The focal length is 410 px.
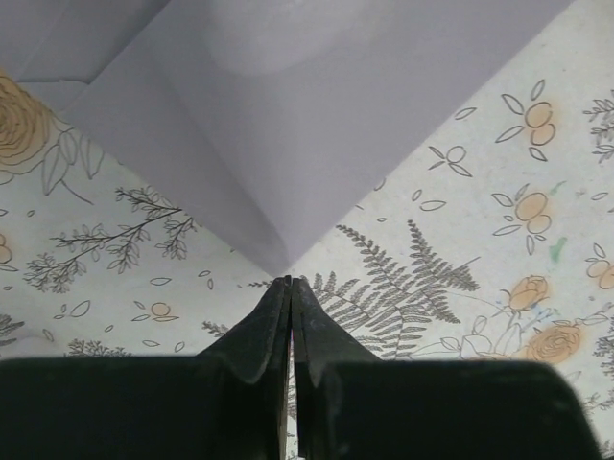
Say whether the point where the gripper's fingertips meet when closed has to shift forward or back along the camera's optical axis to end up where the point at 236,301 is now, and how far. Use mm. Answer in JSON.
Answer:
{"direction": "forward", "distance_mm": 23}

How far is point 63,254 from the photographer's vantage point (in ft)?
0.505

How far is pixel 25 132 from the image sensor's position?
0.133 metres

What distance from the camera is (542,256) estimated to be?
17.8 cm

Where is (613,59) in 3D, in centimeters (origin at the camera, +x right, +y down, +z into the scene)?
(10.5, -5.8, 14.3)

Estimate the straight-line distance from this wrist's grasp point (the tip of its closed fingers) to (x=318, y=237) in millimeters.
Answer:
24

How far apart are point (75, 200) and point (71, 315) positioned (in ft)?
0.173

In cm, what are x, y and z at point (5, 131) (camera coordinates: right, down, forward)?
(-9.9, -3.2, 13.2)

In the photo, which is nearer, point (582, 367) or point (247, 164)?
point (247, 164)

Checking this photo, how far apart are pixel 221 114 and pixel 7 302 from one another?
11.6cm

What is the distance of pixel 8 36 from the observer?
0.120 meters

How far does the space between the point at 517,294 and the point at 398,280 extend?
0.188ft

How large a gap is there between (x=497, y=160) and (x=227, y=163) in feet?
0.327

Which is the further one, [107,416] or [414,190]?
[414,190]

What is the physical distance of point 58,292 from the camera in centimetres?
16.1

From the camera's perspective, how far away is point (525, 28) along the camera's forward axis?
0.443 feet

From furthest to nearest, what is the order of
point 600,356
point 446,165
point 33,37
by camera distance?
point 600,356
point 446,165
point 33,37

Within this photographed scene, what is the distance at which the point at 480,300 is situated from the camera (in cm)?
18.6

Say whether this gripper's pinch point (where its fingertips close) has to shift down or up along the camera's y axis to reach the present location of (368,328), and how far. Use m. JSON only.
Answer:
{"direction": "down", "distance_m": 0.024}

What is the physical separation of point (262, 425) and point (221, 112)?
10.9 cm

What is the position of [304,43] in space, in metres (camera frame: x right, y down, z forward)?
(-0.001, -0.059, 0.130)

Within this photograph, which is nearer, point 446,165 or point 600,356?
point 446,165

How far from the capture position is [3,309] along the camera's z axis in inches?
6.38

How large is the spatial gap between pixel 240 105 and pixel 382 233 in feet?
0.238

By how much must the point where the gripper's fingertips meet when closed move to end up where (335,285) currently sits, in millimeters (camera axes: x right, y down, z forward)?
(17, 3, 24)

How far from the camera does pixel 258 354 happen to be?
0.258 ft

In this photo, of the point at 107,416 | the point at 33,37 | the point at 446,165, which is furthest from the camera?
the point at 446,165
